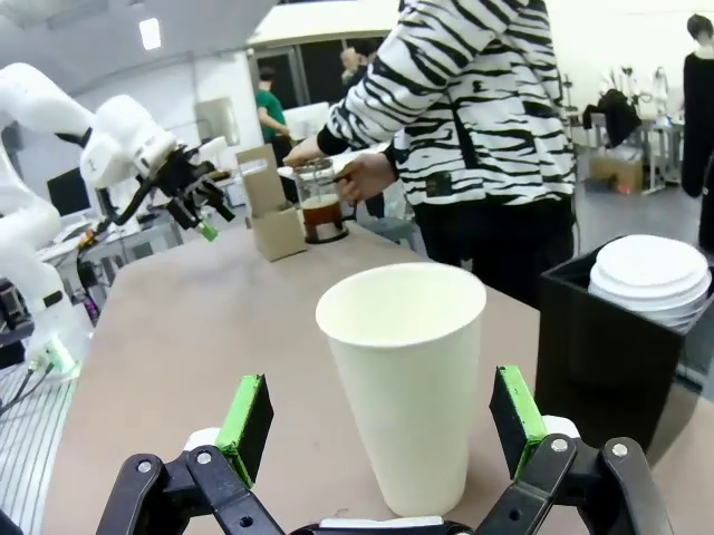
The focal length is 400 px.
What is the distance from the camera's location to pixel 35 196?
73.0 centimetres

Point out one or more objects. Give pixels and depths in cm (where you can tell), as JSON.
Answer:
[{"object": "clear glass press jug", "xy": [319, 204]}, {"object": "cup", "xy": [406, 378], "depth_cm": 17.9}]

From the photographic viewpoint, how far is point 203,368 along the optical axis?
0.478 meters

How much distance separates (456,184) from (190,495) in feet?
2.038

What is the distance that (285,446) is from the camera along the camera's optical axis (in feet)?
1.099

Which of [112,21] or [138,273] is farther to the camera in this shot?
[112,21]

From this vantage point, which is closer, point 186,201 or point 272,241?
point 186,201

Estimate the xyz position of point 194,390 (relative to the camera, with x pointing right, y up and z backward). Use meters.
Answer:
(-0.190, -0.134, -0.435)

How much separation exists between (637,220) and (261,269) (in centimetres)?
347.7

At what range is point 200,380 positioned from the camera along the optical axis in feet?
1.487

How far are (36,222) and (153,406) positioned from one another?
0.630 meters

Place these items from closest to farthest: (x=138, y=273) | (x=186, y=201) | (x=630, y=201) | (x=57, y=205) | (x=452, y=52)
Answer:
(x=452, y=52)
(x=186, y=201)
(x=138, y=273)
(x=57, y=205)
(x=630, y=201)

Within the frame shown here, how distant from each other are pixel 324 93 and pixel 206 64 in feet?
6.794

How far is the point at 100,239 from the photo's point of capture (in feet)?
6.904

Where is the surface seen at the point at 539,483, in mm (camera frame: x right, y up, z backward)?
(42, -47, -78)

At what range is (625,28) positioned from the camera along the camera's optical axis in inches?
159.05

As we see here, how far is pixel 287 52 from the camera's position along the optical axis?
606.8 centimetres

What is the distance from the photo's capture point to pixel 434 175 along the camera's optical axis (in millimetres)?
658
